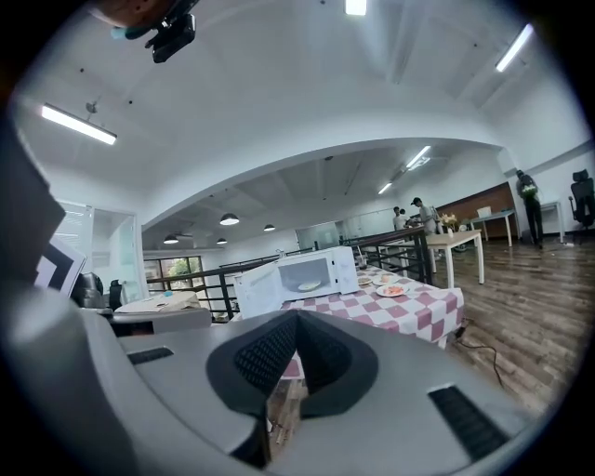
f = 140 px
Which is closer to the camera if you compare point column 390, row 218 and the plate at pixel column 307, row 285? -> The plate at pixel column 307, row 285, by the look of it.
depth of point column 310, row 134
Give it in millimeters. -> Looks like 1532 mm.
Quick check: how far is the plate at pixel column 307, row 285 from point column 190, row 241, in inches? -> 216.8 in or so.
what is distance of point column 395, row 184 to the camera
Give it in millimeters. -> 4278 mm, roughly.
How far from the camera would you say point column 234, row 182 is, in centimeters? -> The camera is 184.4 cm from point column 234, row 182.
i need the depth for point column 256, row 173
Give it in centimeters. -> Roughly 175.5 cm from the viewpoint.
